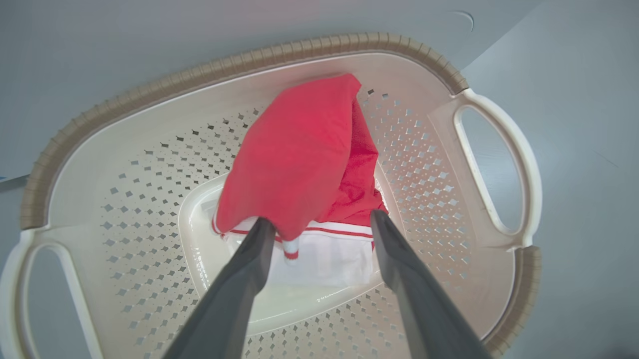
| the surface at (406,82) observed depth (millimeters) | 157 |
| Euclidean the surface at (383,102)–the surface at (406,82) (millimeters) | 23 |
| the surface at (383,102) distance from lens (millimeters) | 176 |
